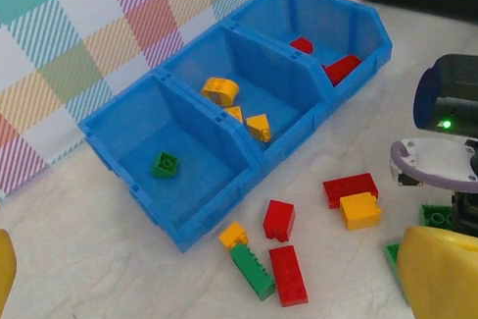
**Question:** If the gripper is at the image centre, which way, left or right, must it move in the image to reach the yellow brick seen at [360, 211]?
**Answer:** right

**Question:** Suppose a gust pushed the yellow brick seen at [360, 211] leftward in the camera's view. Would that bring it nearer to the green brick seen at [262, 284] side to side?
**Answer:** yes

